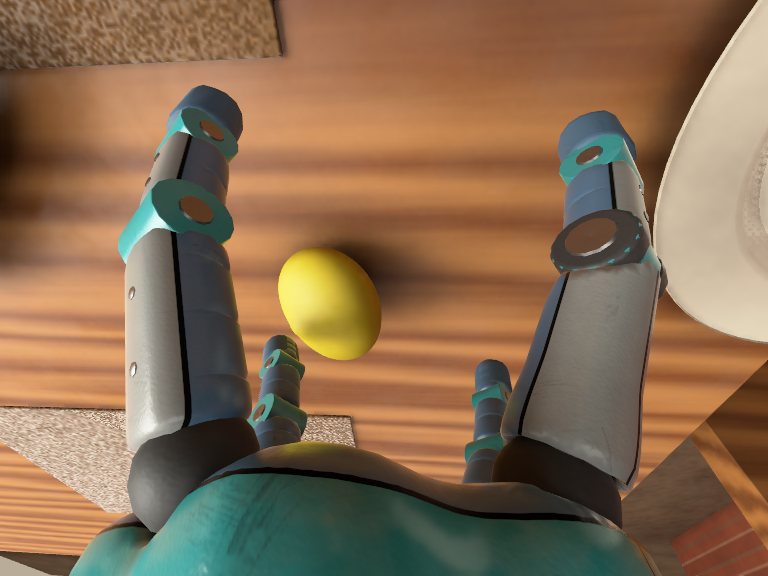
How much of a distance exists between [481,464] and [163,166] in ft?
0.372

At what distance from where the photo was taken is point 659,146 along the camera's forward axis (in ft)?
0.510

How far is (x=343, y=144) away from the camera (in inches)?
6.40

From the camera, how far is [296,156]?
16.7cm

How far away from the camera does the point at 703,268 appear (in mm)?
176

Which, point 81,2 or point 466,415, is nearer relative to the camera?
point 81,2

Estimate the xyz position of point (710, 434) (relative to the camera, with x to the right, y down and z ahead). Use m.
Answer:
(0.417, 0.187, 0.421)

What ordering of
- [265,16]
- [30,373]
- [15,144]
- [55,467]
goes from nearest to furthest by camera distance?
[265,16], [15,144], [30,373], [55,467]

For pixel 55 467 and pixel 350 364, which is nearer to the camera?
pixel 350 364

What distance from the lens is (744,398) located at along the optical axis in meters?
0.452

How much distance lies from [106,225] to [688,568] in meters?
3.825

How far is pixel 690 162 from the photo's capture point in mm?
143

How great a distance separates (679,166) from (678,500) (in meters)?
2.967

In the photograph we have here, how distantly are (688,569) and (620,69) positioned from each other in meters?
3.737

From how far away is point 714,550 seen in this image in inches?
85.99

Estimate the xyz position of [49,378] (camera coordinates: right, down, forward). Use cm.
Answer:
(-30.8, 8.3, 30.4)

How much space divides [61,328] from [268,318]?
171 millimetres

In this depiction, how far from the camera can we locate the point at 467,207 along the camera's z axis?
17.9 centimetres

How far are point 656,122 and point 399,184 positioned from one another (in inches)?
4.70

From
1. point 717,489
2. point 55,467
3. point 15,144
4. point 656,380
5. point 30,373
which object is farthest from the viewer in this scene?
point 717,489

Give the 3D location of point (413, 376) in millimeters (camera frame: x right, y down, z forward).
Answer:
(24, 73, 273)

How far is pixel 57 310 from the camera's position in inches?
9.72

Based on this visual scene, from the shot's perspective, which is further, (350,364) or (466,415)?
(466,415)
